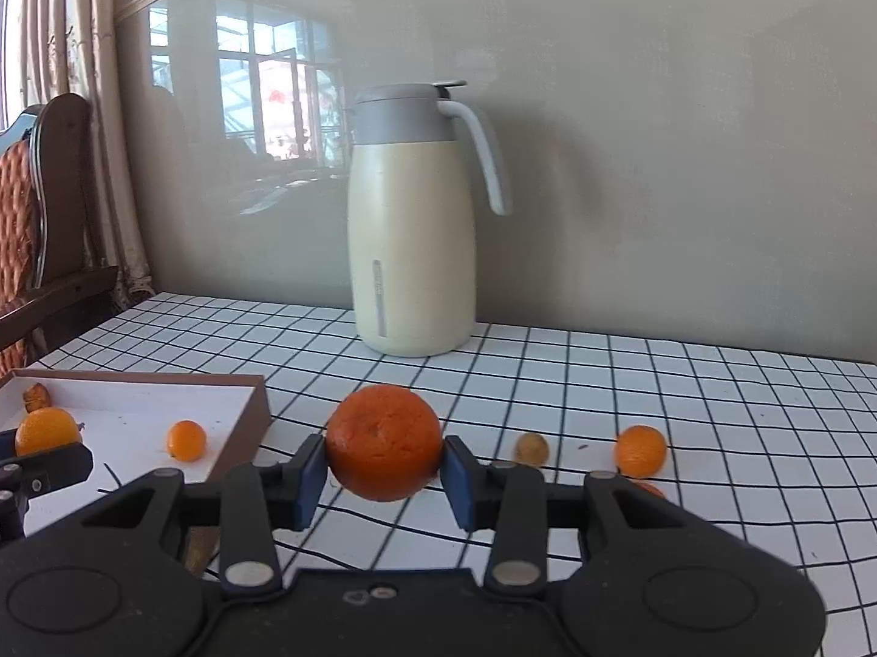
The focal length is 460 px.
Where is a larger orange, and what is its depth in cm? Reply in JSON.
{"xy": [384, 442], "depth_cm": 12.8}
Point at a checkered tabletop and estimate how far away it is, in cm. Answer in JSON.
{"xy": [699, 412], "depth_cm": 32.9}
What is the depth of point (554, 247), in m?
0.497
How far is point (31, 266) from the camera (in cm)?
60.6
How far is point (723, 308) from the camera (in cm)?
43.3
